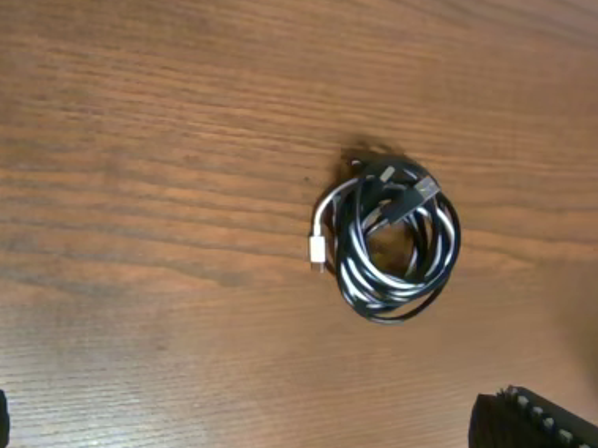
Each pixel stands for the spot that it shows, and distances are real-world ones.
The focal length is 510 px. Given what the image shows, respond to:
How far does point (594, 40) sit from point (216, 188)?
1.281ft

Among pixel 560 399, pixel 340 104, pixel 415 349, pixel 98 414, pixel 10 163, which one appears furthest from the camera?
pixel 560 399

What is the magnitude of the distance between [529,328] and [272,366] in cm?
24.9

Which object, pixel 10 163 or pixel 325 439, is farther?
pixel 325 439

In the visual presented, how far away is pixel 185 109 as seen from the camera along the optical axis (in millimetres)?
304

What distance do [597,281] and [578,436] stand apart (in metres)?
0.490

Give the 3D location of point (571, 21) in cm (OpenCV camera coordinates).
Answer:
(23.7, -17.8, 48.0)

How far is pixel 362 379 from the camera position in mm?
375

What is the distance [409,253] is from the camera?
0.387 metres

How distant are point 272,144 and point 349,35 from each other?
9.9 centimetres

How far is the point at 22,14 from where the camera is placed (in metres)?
0.258

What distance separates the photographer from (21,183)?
0.850 ft

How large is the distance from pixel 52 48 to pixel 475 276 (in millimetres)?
347

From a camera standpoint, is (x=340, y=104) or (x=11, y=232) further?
(x=340, y=104)

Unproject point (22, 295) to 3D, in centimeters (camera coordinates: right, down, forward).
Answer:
(-14.9, 3.9, 26.0)

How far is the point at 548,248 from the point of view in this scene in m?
0.471

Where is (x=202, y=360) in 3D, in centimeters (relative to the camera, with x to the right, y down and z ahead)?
(-6.1, 8.5, 31.3)

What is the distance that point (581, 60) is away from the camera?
0.487 m

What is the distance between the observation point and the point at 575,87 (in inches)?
19.07

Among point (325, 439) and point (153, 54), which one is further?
point (325, 439)

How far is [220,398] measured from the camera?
31.9cm

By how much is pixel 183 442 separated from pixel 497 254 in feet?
0.950

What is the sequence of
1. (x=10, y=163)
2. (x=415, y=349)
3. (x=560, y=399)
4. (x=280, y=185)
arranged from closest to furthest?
1. (x=10, y=163)
2. (x=280, y=185)
3. (x=415, y=349)
4. (x=560, y=399)
